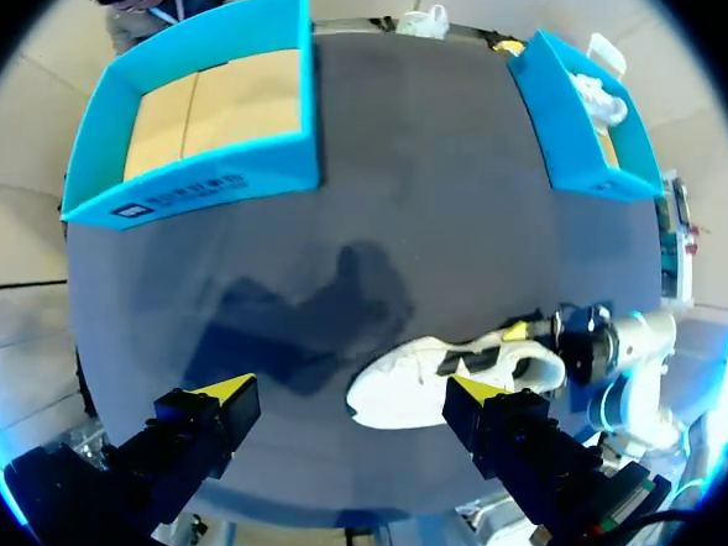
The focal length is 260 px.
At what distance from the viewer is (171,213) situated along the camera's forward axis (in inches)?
11.74

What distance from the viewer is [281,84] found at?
1.050 feet

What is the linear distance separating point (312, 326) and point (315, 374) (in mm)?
69

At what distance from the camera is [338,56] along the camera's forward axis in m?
0.332

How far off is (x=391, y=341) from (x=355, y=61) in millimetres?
454

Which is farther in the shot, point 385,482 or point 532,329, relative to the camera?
point 385,482

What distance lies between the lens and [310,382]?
0.336 meters

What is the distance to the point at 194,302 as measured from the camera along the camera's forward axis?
0.319 meters

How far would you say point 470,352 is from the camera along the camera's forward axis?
1.023 ft

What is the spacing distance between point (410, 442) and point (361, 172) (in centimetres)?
41.6

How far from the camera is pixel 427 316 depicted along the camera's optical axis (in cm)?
35.0

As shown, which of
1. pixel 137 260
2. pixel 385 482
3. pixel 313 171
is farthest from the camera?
pixel 385 482

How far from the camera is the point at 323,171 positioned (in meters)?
0.333

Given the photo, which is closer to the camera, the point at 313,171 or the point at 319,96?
the point at 313,171

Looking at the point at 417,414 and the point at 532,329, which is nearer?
the point at 417,414

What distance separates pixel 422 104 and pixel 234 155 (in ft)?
0.996

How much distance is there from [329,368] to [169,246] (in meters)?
0.300

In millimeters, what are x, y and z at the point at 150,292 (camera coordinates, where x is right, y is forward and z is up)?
(-336, 310, -28)

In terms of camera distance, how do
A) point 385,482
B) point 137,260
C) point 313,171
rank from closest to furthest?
point 313,171 → point 137,260 → point 385,482

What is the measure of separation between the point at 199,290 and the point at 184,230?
0.308 ft

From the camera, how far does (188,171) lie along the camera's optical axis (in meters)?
0.198

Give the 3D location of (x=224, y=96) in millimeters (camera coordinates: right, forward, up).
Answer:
(-225, 311, 292)

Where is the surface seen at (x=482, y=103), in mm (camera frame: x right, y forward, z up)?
(212, 356, 301)
